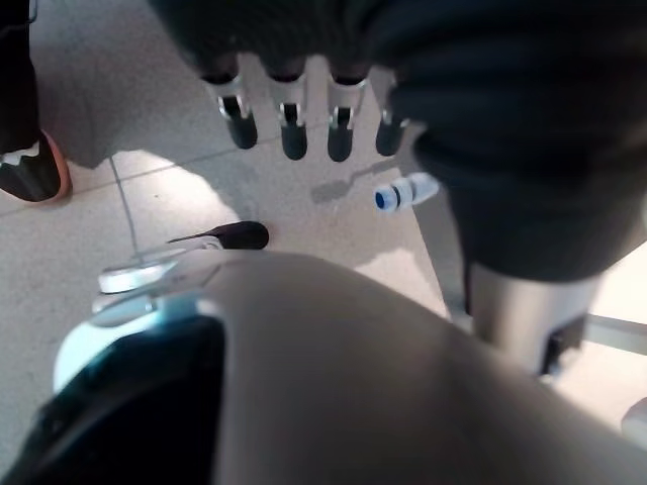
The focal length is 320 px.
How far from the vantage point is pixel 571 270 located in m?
0.073

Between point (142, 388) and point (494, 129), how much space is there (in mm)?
88

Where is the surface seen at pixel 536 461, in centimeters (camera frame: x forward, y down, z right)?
(6.5, 4.1, 4.3)

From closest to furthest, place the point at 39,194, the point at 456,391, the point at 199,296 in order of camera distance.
the point at 456,391 → the point at 199,296 → the point at 39,194

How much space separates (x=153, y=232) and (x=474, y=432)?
2.012ft

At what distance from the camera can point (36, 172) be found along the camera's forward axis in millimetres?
496

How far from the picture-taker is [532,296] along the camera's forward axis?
81 mm

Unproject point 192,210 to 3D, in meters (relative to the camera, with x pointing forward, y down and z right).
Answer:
(0.584, -0.094, -0.254)

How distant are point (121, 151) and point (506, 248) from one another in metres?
0.655

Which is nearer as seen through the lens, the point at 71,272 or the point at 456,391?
the point at 456,391

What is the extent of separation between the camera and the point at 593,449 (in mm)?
74

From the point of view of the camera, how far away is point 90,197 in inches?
21.43

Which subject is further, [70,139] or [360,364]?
[70,139]

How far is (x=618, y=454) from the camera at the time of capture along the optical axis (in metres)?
0.080

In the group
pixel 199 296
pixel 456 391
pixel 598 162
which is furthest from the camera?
pixel 199 296

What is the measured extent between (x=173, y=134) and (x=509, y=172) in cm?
63.7

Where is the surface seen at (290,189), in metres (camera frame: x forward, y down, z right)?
(0.637, -0.146, -0.080)

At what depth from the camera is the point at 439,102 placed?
65mm

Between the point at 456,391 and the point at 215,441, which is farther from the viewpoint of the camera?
the point at 456,391

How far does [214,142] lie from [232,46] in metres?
0.561

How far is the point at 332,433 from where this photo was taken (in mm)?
66

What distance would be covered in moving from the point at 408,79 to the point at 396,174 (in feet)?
2.246

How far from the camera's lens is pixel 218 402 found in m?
0.070
